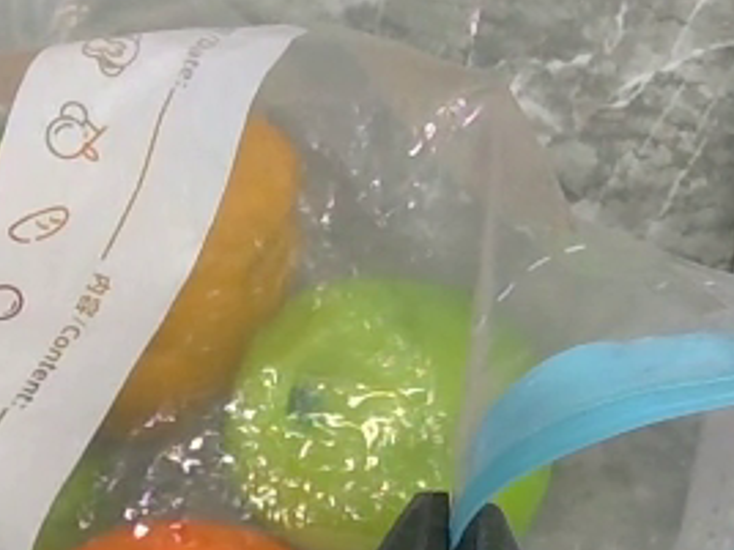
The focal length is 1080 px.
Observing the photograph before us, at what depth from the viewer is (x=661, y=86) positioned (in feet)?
1.254

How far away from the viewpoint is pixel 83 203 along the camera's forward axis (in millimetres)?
199

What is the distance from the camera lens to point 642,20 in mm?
380

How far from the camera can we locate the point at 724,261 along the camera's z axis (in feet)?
1.274

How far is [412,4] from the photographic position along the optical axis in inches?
13.77

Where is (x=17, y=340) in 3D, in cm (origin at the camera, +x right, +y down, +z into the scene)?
(-5.8, 1.2, 18.9)

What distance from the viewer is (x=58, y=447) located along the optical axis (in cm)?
18.5

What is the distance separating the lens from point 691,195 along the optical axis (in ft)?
1.263

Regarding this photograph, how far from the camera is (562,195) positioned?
0.364 m

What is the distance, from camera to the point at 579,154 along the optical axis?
1.210 ft
